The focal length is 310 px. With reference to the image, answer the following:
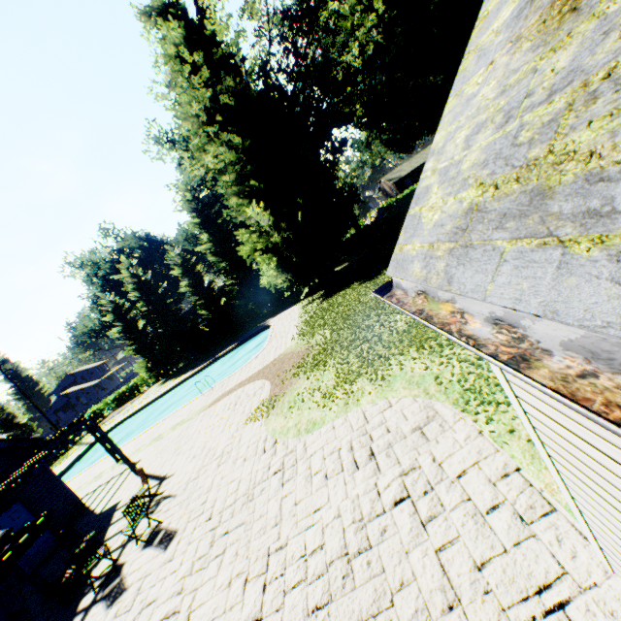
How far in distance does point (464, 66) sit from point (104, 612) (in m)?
11.2

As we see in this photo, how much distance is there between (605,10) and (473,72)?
129 centimetres

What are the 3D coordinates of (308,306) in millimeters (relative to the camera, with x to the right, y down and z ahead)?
(-192, -345, 24516)

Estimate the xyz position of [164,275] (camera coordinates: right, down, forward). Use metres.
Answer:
(-25.35, -6.15, 53.91)

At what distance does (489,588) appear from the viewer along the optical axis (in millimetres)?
3365

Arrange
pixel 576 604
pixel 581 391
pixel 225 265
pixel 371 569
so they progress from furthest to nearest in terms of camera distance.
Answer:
pixel 225 265 > pixel 371 569 > pixel 576 604 > pixel 581 391

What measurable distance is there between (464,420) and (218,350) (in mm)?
29463

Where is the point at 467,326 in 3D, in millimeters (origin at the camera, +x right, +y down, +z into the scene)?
(890, 91, 1763)

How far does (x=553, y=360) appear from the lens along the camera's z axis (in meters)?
1.19

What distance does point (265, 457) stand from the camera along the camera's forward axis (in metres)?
8.43

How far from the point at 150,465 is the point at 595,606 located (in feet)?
48.4

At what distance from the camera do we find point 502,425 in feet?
16.5

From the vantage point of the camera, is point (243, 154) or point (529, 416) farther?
point (243, 154)

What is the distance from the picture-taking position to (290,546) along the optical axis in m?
5.38

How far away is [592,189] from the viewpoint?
1063mm

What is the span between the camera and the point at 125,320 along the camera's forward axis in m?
36.2

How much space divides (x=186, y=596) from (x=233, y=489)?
234cm

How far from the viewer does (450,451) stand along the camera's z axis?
516 centimetres

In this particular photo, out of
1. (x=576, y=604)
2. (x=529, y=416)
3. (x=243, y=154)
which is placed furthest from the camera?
(x=243, y=154)

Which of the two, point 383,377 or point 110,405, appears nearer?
point 383,377

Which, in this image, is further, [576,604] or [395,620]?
[395,620]

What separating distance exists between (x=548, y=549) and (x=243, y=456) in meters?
7.65

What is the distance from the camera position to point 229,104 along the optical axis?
20484 mm
